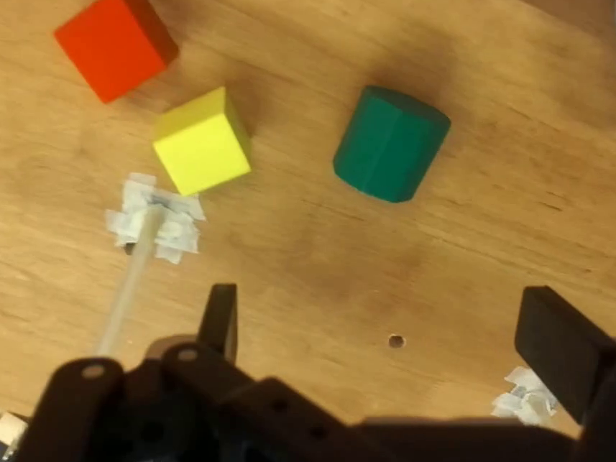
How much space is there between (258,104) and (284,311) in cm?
11.9

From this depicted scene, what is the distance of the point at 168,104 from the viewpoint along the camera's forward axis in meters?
0.240

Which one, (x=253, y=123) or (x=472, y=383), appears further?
(x=472, y=383)

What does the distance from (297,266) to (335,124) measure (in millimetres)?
80

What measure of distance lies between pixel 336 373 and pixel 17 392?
0.200m

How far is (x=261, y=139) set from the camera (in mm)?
250

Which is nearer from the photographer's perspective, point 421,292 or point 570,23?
point 570,23

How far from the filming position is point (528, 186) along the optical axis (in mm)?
267

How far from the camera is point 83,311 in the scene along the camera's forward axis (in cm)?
29.3

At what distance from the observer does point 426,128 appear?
0.212 meters

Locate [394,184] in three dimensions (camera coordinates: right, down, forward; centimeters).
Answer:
(3.6, -2.0, 22.4)

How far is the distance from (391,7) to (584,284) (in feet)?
0.602

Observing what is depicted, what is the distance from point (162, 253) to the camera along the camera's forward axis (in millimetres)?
277

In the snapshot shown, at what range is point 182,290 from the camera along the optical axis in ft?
0.948

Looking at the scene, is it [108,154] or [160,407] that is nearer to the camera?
[160,407]

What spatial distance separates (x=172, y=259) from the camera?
279 millimetres

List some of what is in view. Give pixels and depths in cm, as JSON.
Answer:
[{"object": "green block", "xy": [391, 144], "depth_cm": 21.5}]

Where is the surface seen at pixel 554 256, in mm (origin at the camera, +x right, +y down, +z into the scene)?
(130, 13, 287)
